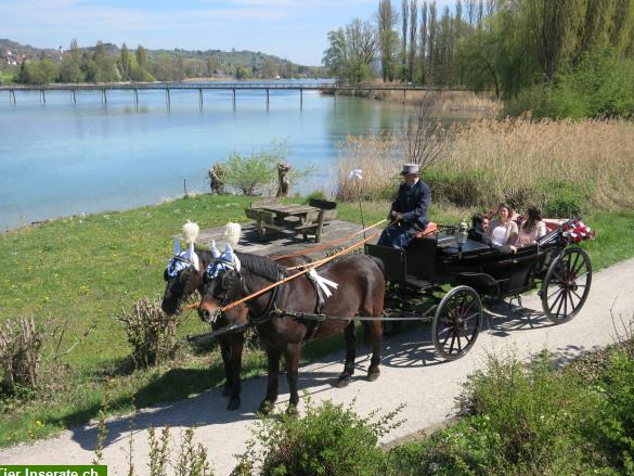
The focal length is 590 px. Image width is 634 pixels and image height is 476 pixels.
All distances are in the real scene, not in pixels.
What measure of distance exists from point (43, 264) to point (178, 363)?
635 centimetres

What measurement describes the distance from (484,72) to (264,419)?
45067 mm

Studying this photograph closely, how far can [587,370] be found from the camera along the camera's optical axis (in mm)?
6359

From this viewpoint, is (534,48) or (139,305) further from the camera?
(534,48)

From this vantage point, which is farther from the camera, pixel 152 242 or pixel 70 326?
pixel 152 242

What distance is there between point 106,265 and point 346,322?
6.94 meters

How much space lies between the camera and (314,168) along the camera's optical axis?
25.3 metres

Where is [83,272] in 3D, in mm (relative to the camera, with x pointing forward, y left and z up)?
(11168, 4422, -658)

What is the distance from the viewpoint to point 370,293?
21.3 ft

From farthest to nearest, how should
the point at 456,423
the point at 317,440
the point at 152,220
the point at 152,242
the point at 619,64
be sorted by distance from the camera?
the point at 619,64
the point at 152,220
the point at 152,242
the point at 456,423
the point at 317,440

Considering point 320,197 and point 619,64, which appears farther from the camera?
point 619,64

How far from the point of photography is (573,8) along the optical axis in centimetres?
2867

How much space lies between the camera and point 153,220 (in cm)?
1607

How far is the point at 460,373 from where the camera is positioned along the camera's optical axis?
670 cm

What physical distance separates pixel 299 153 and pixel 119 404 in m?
27.5

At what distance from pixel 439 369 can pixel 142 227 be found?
1038cm

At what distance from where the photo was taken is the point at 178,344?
286 inches

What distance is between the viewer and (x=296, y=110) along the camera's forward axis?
233 feet

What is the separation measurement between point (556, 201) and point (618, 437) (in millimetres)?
10693

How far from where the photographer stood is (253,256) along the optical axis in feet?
18.6

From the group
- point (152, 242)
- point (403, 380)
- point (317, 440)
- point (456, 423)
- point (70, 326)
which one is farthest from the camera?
point (152, 242)

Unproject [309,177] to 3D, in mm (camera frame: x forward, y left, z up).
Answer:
(24440, 315, 2521)

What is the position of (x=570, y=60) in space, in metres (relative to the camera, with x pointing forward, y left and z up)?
(30.03, -12.95, 9.07)
